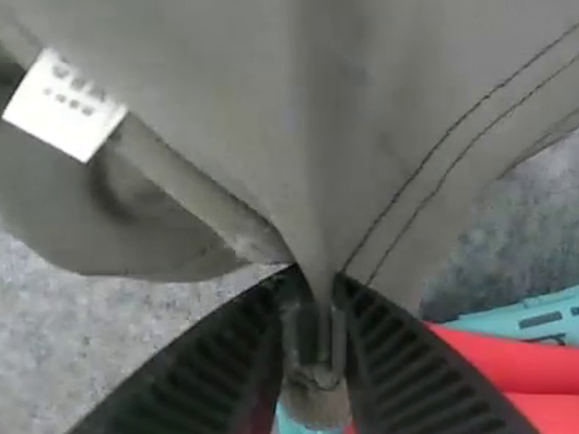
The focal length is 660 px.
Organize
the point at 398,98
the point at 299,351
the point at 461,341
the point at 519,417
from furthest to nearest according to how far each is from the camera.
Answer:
1. the point at 461,341
2. the point at 398,98
3. the point at 299,351
4. the point at 519,417

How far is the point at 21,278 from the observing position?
19.9cm

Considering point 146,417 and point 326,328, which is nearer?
point 146,417

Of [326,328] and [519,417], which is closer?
[519,417]

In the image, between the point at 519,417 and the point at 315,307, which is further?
the point at 315,307

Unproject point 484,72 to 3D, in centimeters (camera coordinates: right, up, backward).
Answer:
(4.5, 3.4, -14.9)

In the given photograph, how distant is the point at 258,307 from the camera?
4.71 inches

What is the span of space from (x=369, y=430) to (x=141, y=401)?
32mm

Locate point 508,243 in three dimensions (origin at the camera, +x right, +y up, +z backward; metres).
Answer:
(0.068, -0.008, -0.199)

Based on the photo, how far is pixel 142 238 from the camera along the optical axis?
179mm

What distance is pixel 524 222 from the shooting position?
196 mm

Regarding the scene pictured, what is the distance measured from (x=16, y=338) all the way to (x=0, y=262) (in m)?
0.025

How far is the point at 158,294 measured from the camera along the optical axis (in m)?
0.203

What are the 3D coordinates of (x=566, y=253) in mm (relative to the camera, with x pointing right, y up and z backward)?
(87, -12, -201)

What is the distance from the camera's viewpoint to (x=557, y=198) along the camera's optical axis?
0.193 metres

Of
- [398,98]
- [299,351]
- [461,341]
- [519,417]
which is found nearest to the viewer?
[519,417]

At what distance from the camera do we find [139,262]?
0.184 meters

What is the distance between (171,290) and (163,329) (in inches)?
0.55

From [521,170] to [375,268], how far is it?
0.210 ft

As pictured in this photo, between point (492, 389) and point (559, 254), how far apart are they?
121 mm

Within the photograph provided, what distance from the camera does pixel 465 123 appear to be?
0.152 m

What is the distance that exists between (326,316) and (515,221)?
0.298ft

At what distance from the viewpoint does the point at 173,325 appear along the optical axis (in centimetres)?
20.7
